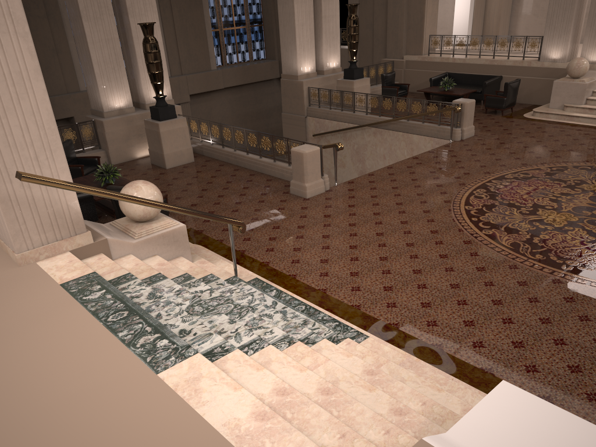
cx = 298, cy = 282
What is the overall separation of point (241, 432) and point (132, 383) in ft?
2.92

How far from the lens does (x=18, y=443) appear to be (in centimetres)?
294

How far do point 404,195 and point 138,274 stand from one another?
5.14m

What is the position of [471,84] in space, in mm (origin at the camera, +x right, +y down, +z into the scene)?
(5242, -5965, 15472)

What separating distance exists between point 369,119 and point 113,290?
10.3 metres

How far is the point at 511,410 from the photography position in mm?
3155

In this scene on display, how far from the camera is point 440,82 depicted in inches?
577

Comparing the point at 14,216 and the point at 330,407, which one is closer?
the point at 330,407

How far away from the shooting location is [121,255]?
5653mm

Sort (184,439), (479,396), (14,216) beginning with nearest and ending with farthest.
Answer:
(184,439), (479,396), (14,216)

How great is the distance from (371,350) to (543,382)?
1.53 metres

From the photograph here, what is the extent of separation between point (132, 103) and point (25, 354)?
9.37 meters

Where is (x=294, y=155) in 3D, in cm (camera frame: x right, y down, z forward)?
(-6, -218, 879)

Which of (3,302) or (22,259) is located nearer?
(3,302)

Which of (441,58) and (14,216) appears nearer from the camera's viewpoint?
(14,216)

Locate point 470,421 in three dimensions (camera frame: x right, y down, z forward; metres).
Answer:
(1.04, 0.84, 3.09)

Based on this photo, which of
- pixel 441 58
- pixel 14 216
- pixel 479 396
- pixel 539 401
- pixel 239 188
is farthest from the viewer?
pixel 441 58

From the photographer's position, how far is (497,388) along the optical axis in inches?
131

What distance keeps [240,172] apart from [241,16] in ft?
44.3

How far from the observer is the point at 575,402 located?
14.1 feet

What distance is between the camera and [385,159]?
43.6 ft

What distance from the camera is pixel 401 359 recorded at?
4.69 m

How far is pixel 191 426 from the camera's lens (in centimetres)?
298
